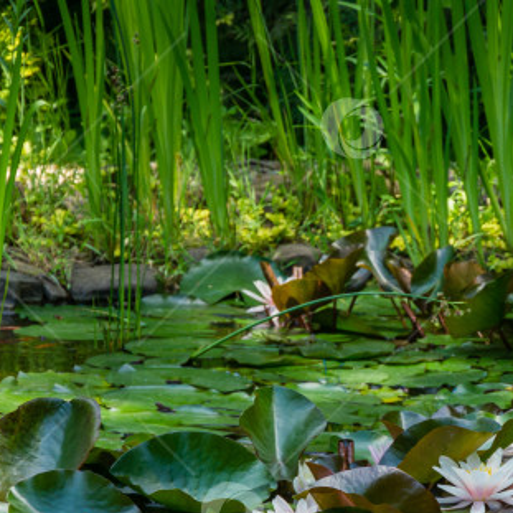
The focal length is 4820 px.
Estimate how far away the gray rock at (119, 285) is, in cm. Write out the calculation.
Opposite edges: (69, 285), (158, 280)
Actual size ≈ 20.1 cm
Size in pixels = sqrt((158 - 69)^2 + (285 - 280)^2) = 89 px
Depth = focal length * actual size / size in pixels = 4820 * 20.1 / 89 = 1088.6 cm
